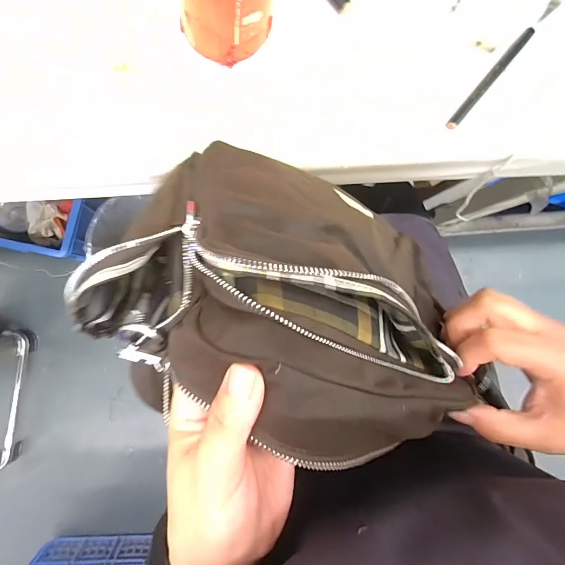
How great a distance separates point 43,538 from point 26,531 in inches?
3.25

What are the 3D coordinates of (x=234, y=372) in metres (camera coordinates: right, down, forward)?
(-0.024, 0.041, 0.159)

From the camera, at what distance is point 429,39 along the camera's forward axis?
32.5cm

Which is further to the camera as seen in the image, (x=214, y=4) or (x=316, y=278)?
(x=214, y=4)

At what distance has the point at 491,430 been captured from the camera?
251 millimetres

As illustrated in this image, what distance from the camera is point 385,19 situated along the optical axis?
331mm

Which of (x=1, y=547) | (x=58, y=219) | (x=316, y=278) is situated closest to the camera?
(x=316, y=278)

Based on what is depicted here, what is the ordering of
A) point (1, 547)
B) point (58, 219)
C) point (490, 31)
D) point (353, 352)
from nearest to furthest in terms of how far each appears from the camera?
point (353, 352)
point (490, 31)
point (58, 219)
point (1, 547)

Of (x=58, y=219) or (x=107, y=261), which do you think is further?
(x=58, y=219)

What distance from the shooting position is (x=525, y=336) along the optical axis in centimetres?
25.0

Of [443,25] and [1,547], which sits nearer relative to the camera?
[443,25]

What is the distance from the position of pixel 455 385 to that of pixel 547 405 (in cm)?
5.2

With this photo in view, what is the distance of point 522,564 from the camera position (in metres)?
0.17

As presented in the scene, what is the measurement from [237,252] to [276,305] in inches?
1.28

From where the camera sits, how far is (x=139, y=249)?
17.7cm

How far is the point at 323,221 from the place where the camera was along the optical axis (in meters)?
0.21

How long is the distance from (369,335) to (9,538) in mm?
2053

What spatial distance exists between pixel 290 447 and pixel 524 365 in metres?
0.17

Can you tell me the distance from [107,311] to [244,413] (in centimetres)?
12.1

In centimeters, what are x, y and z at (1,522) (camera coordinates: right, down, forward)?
(-122.7, 103.5, 143.0)

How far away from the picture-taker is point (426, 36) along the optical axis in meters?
0.33

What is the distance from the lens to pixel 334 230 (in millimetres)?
211

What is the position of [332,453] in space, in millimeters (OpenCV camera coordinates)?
(23, 84, 182)
